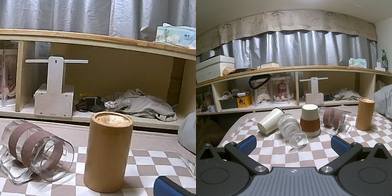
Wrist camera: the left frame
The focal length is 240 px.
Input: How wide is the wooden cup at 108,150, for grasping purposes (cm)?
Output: ~6.7 centimetres
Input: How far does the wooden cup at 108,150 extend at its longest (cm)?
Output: ~13.4 centimetres
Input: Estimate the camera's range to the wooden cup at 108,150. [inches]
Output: ~14.5 inches
